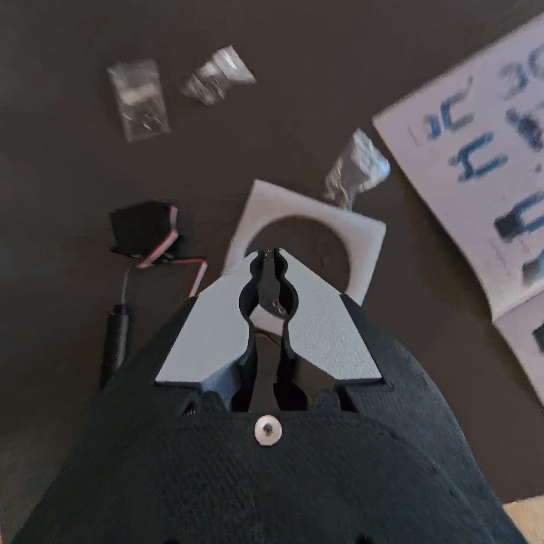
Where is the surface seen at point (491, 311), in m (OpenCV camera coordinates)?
(0.194, 0.035, 0.202)

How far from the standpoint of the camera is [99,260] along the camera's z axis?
20.2cm

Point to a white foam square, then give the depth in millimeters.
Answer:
(365, 235), 192 millimeters

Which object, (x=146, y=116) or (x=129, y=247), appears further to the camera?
(x=146, y=116)

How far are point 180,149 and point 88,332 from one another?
18.1 cm

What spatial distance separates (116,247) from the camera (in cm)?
18.4

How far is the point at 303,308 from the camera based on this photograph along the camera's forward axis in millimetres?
89

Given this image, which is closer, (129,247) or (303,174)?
(129,247)

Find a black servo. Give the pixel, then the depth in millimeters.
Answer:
(144, 229), 183 millimeters

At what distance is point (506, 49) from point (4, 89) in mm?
450

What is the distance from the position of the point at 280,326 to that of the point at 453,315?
155 millimetres

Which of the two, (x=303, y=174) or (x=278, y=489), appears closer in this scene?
(x=278, y=489)

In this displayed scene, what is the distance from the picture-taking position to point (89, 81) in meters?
0.204

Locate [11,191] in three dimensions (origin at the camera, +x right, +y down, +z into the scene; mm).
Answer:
(-231, -71, 202)

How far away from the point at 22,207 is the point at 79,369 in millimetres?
152

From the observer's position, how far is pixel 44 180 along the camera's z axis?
203mm

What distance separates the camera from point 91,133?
0.204m

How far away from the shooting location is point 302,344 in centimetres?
7.5

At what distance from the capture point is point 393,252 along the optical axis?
0.668 ft
